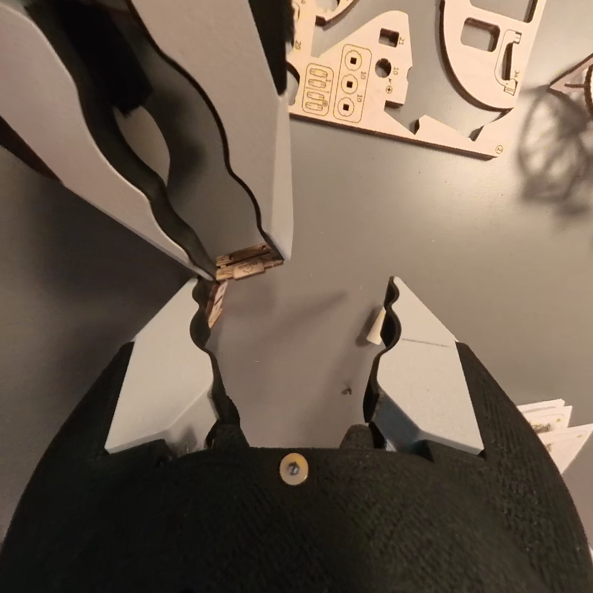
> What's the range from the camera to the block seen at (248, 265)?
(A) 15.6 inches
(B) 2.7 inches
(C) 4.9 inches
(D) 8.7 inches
(C) 4.9 inches
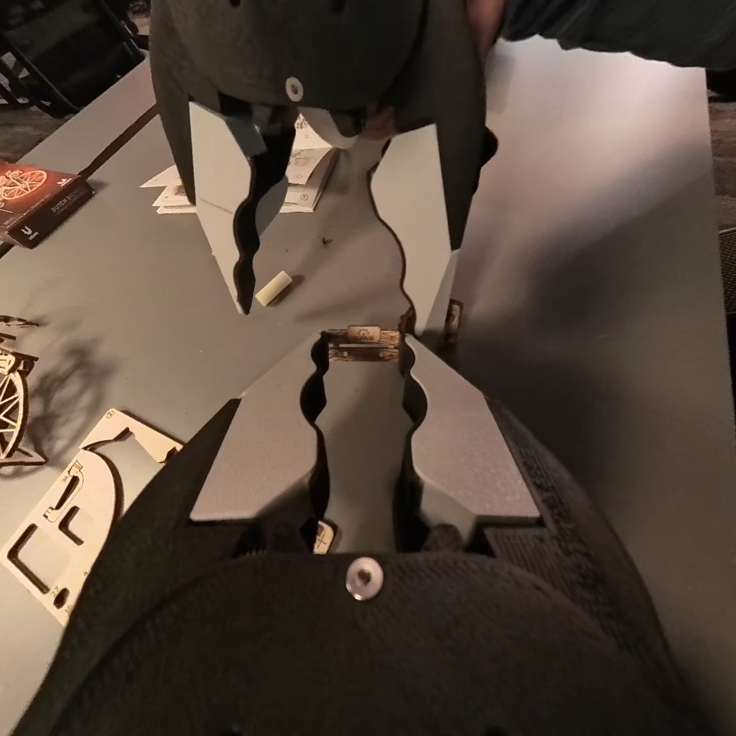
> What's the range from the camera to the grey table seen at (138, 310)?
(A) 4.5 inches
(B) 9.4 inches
(B) 9.4 inches
